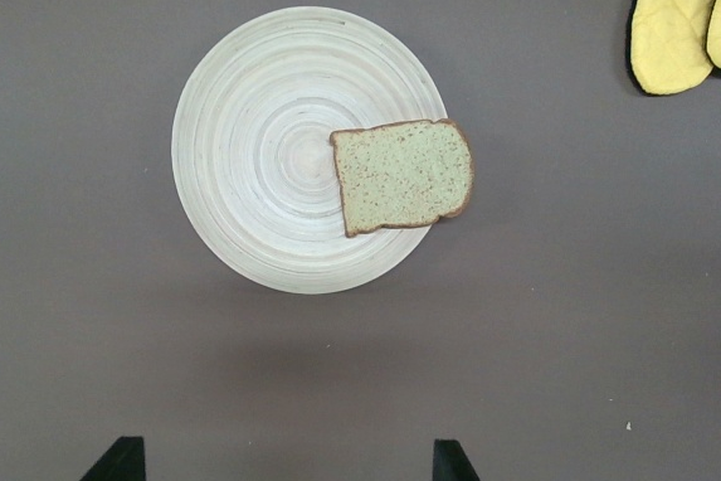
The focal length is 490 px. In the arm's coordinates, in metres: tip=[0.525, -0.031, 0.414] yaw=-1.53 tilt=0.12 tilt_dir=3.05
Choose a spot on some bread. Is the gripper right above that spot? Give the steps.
Bread: at (407, 174)
Where the gripper would land: (318, 246)
Offset right in the image ≈ 0.094 m
Offset up in the image ≈ 0.078 m
Image right, in the arm's axes = (cos(yaw), sin(yaw)) = (cos(-1.53), sin(-1.53)) = (0.041, -0.999)
Image up, in the arm's axes = (-sin(yaw), cos(yaw)) = (0.999, 0.041)
Move = offset right * image right + offset up * image up = 0.094 * (0.041, -0.999) + 0.078 * (0.999, 0.041) = (0.082, -0.091) m
Target = tip + move = (0.525, -0.031) + (0.082, -0.091) = (0.607, -0.122) m
Distance to move = sqrt(0.082^2 + (-0.091)^2) = 0.122 m
Lined up (within 0.02 m)? 0.122 >= 0.02, so no
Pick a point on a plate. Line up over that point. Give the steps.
Plate: at (297, 76)
Where the gripper would land: (318, 246)
Offset right in the image ≈ -0.019 m
Offset up in the image ≈ 0.183 m
Image right, in the arm's axes = (cos(yaw), sin(yaw)) = (cos(-1.53), sin(-1.53)) = (0.041, -0.999)
Image up, in the arm's axes = (-sin(yaw), cos(yaw)) = (0.999, 0.041)
Move = offset right * image right + offset up * image up = -0.019 * (0.041, -0.999) + 0.183 * (0.999, 0.041) = (0.182, 0.026) m
Target = tip + move = (0.525, -0.031) + (0.182, 0.026) = (0.707, -0.005) m
Distance to move = sqrt(0.182^2 + 0.026^2) = 0.184 m
Already lined up (within 0.02 m)? 0.184 >= 0.02, so no
